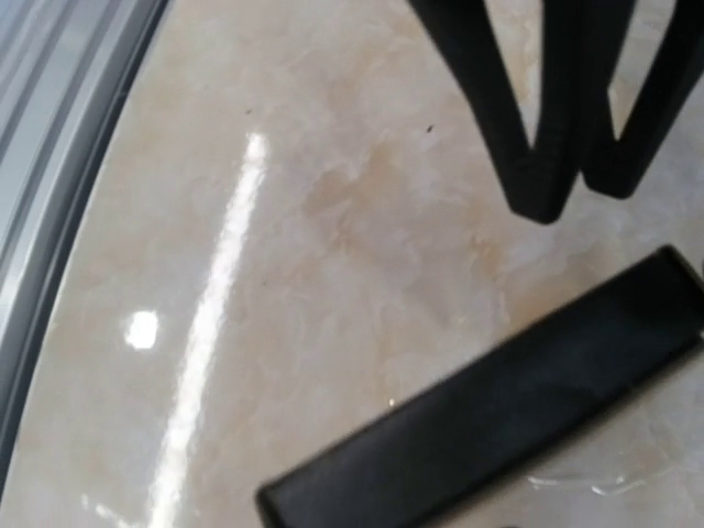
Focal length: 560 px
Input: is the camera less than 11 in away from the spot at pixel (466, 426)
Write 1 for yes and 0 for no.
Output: 1
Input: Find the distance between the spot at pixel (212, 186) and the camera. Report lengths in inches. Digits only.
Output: 9.7
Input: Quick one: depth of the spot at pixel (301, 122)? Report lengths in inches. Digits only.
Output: 10.0
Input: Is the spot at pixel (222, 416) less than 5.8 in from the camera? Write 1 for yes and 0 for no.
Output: 0
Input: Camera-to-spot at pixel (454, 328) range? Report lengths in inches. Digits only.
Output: 8.6
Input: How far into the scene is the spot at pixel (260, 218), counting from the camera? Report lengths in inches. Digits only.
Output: 9.4
